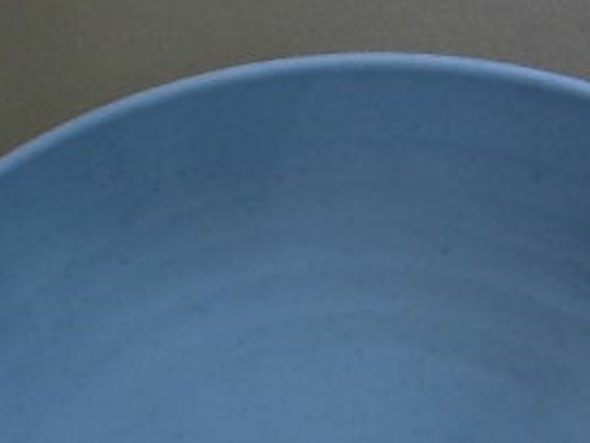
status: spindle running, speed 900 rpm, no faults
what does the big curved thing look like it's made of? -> It looks like glazed ceramic or smooth plastic, but it's hard to be sure which.
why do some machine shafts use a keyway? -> A key sits in it to lock the shaft to a gear or pulley so they turn together.
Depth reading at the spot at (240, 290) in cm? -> about 18.1 cm
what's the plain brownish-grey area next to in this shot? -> the curved rim of a round dish
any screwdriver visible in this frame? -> no, none visible
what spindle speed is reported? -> 900 rpm
